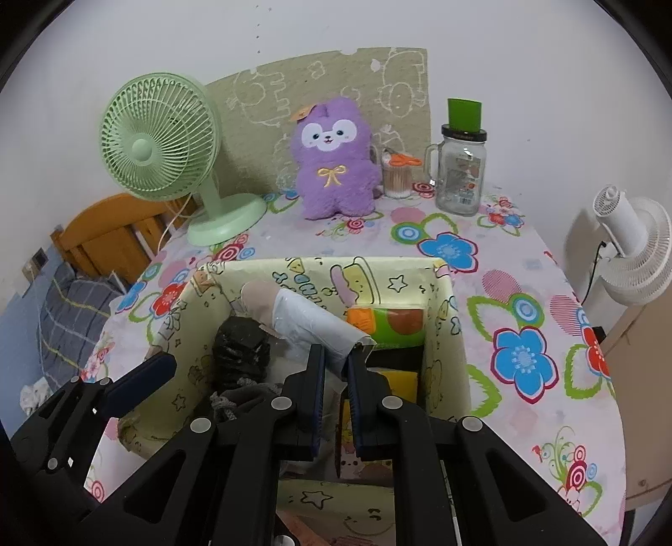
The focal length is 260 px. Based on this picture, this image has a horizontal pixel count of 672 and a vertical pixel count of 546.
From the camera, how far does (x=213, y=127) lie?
0.900ft

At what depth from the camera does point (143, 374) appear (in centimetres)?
10.0

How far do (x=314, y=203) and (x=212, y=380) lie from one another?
303mm

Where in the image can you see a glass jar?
(460, 177)

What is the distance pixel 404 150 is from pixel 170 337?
49.0cm

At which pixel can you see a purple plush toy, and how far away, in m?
(334,168), 0.366 m

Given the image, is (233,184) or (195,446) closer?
(195,446)

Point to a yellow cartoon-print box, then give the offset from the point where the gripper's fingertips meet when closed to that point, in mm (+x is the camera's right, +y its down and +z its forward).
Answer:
[441, 336], offset (60, -9, 8)

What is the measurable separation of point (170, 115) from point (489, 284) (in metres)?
0.45

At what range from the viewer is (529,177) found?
416 millimetres

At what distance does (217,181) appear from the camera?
52.4 centimetres

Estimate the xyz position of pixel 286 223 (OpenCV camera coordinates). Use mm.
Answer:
(-80, -109, 426)

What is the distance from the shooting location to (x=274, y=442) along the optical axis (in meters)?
0.06

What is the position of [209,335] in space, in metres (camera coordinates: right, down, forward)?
(-0.105, 0.040, 0.198)

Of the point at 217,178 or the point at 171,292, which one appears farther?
the point at 217,178

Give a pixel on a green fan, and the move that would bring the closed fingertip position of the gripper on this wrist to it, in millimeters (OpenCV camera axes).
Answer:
(168, 143), offset (-223, -231, 126)

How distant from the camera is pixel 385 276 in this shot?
17.1 cm

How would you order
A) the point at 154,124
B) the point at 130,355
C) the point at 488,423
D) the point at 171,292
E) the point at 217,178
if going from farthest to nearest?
the point at 217,178 > the point at 171,292 > the point at 130,355 > the point at 154,124 > the point at 488,423

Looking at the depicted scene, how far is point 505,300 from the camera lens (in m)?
0.24

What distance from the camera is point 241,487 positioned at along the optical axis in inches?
1.70

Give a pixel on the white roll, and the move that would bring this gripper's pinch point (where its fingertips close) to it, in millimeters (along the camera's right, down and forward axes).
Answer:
[311, 324], offset (-12, -18, -2)

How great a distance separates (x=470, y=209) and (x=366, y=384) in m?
0.37
